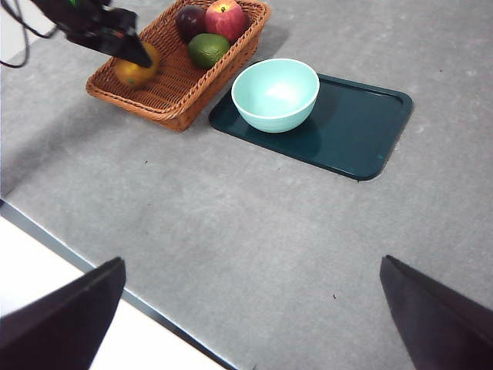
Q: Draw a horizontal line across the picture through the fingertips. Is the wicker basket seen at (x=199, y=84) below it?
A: No.
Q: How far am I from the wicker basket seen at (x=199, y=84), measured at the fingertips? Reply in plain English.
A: I estimate 418mm.
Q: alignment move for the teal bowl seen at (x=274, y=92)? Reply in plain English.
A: It needs 33mm to the right and 11mm up.
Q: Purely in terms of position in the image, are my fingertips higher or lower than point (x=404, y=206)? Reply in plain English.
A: The fingertips are lower in the image.
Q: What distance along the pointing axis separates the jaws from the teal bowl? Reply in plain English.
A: Looks like 431mm.
